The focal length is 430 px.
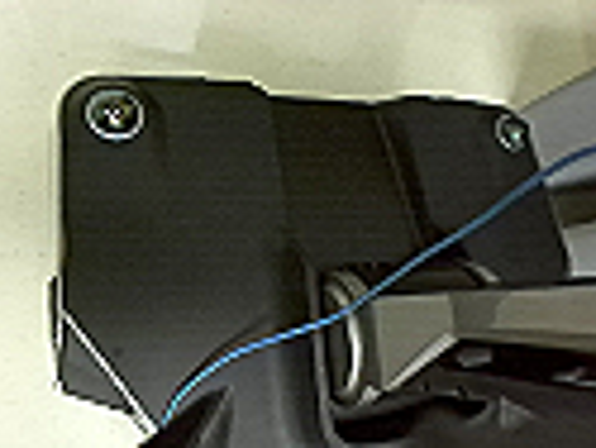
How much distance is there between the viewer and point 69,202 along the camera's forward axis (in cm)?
40.5

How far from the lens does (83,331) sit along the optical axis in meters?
0.38

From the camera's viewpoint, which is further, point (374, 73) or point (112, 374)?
point (374, 73)

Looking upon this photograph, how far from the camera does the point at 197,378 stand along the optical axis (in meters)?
0.39

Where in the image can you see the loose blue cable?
(398, 274)

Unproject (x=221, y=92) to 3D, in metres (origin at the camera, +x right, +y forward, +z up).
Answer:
(-0.086, 0.486, 0.148)

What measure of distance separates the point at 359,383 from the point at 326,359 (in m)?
0.04

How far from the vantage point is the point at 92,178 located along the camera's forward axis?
41.7 cm

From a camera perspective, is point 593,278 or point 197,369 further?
point 197,369

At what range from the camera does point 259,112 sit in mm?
494

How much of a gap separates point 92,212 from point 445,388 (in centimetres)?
34.3

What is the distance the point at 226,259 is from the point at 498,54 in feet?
3.23

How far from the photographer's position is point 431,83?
0.99 metres

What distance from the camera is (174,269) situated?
0.42 metres

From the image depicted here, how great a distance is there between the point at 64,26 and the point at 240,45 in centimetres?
30.1

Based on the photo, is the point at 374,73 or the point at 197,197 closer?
the point at 197,197

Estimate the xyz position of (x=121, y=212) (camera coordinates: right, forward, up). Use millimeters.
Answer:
(-171, 419, 12)

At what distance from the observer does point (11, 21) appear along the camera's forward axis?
683 mm
